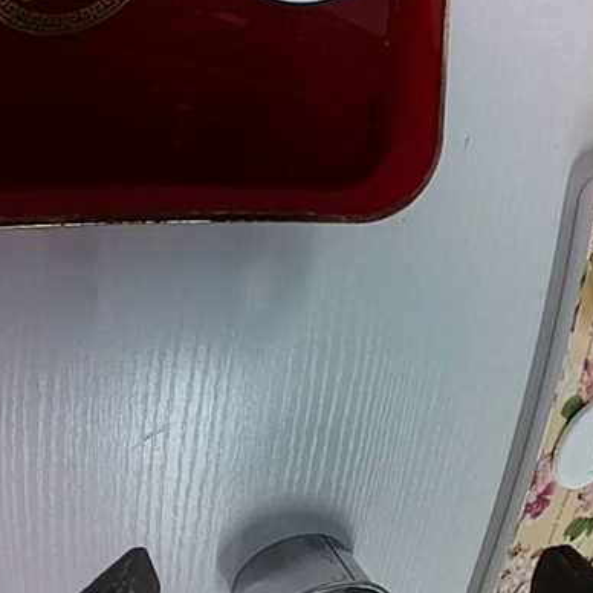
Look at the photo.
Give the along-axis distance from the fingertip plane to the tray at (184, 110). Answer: 3.5 inches
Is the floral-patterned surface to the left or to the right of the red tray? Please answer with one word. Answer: Right
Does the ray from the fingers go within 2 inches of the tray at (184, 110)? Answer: no
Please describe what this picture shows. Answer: The picture shows a pale wood-grained surface holding part of a glossy red tray, a grey metallic object and a grey-rimmed item with a floral pattern, with dark gripper fingers at the lower edge.
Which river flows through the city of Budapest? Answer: The Danube flows through Budapest.
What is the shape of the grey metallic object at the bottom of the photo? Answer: Roughly cylindrical
